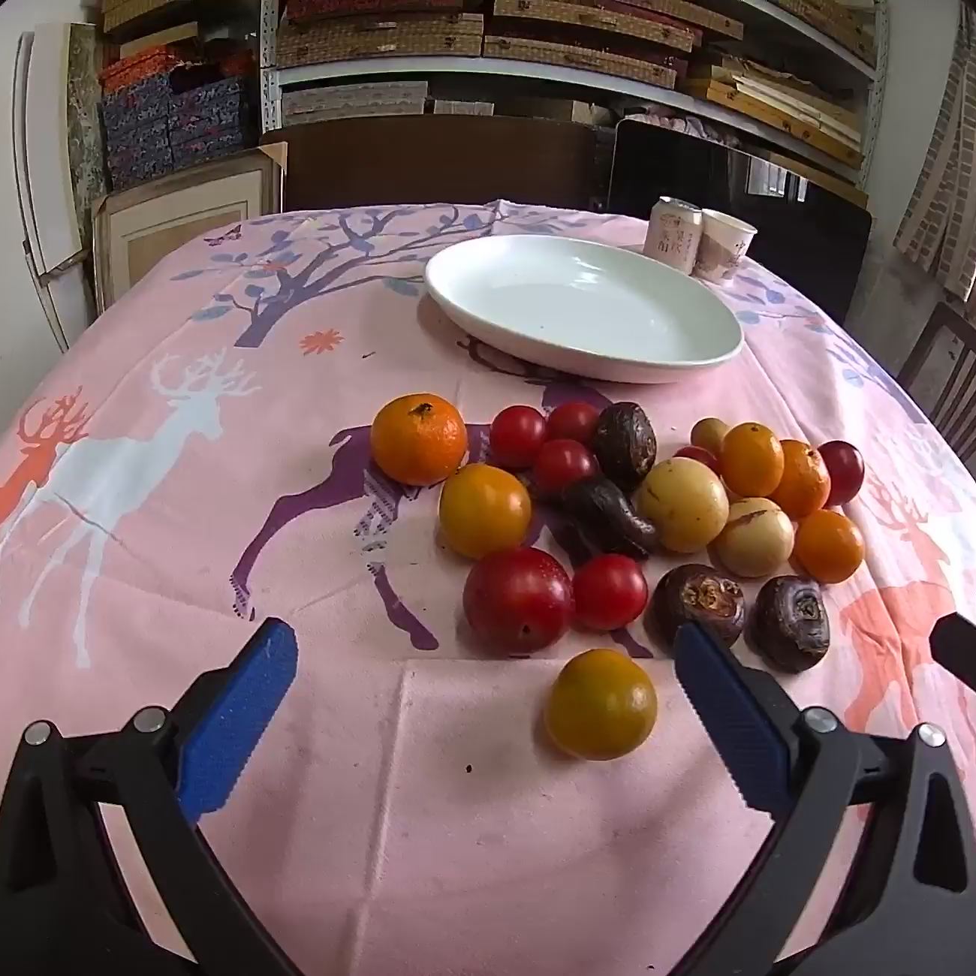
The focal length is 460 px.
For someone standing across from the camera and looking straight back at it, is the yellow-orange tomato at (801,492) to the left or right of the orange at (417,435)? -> Left
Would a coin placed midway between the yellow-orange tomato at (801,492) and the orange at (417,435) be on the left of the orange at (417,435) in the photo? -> No
